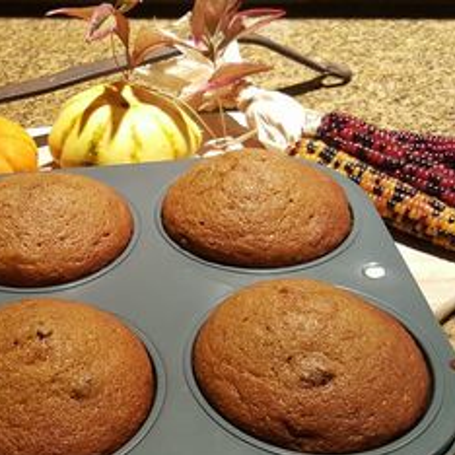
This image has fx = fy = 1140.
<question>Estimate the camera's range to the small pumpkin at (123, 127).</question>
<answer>approx. 24.5 inches</answer>
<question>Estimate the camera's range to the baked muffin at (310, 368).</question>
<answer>approx. 17.9 inches</answer>
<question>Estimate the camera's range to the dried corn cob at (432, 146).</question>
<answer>approx. 25.4 inches</answer>
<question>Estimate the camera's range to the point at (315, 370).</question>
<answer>approx. 17.9 inches</answer>
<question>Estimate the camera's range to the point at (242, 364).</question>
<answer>approx. 18.2 inches</answer>
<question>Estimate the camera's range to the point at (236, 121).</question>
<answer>approx. 27.3 inches</answer>
